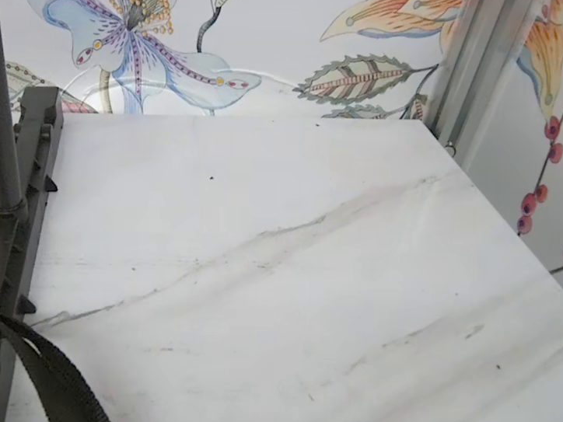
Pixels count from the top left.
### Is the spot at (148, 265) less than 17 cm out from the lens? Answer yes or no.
No

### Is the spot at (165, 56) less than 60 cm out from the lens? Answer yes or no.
Yes

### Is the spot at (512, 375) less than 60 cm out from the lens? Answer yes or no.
Yes

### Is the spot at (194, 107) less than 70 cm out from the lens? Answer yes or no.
Yes

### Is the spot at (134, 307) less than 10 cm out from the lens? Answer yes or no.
No

